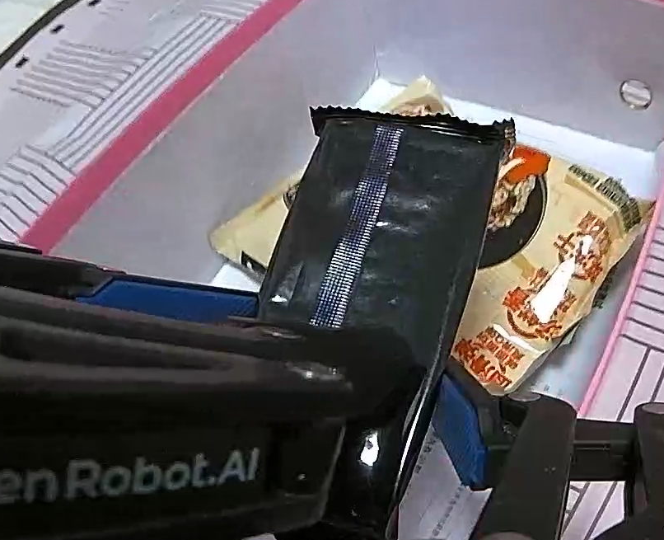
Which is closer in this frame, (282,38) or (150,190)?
(150,190)

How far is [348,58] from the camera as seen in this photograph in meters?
0.365

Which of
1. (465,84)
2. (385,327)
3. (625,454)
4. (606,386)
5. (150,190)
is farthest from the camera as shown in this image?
(465,84)

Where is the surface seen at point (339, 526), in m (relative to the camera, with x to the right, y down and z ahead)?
(0.002, 0.056, 0.126)

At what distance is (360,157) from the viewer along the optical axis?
15.4 centimetres

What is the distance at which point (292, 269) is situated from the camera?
0.485 ft

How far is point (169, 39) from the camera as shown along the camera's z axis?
18.99 inches

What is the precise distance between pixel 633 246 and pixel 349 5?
0.698 feet

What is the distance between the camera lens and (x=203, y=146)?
293 mm

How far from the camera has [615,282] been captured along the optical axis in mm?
264

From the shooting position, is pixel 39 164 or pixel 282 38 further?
pixel 39 164

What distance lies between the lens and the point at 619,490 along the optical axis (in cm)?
22.0

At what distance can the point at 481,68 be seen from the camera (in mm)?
348

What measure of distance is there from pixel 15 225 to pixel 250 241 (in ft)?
0.625

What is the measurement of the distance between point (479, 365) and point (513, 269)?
45 mm

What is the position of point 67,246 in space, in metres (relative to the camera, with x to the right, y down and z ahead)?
(-0.112, -0.009, 0.244)

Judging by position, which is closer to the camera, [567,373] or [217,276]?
[567,373]

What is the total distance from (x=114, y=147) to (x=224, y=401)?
0.711ft

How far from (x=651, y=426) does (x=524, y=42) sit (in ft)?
0.921

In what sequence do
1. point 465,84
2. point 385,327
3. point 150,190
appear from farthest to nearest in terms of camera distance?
1. point 465,84
2. point 150,190
3. point 385,327

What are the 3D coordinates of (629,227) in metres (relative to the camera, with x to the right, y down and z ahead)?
(0.133, -0.017, 0.252)

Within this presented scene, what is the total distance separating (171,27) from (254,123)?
24.4 cm

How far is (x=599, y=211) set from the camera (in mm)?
255
